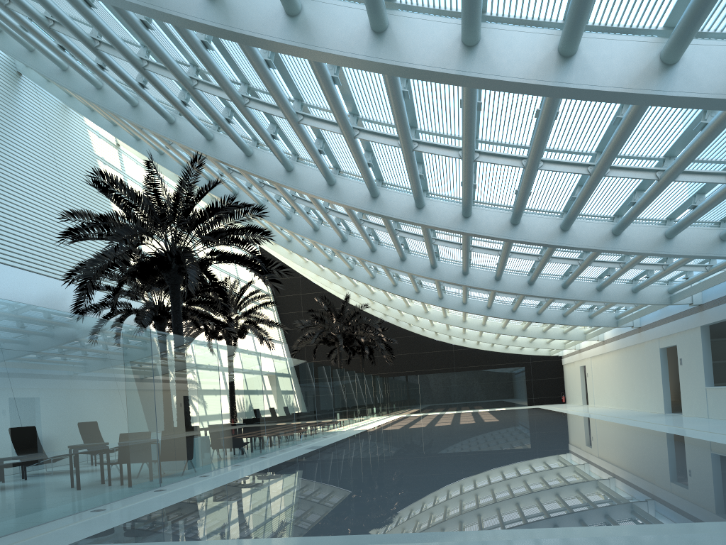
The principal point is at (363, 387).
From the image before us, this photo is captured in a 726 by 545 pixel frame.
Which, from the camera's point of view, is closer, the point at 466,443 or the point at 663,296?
the point at 466,443

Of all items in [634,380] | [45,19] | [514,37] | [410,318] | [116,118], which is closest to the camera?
[514,37]

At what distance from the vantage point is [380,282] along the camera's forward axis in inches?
978

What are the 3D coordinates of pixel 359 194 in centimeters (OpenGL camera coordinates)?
(-7, 396, -1266)

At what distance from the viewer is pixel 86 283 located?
520 inches

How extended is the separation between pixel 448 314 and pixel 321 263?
7.99m

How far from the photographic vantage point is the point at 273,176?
13.0m

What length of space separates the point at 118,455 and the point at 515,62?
7.27 m

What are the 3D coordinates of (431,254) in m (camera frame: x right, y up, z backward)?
(1.84, 3.57, -16.58)

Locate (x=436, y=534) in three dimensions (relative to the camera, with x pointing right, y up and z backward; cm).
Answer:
(66, -131, -553)

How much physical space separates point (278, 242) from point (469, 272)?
1016 centimetres

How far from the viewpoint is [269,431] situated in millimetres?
16229

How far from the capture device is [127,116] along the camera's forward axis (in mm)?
13497

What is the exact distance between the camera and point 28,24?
37.0ft

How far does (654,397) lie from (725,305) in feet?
23.1

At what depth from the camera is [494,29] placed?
20.3 feet

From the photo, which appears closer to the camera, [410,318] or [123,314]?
[123,314]

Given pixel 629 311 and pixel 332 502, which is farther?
pixel 629 311

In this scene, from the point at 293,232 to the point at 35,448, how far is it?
13.2 meters

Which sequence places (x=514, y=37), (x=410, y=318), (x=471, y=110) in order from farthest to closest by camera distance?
(x=410, y=318)
(x=471, y=110)
(x=514, y=37)

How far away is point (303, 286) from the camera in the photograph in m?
44.7

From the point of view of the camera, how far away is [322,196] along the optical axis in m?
12.8

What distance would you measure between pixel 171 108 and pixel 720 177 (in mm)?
11003
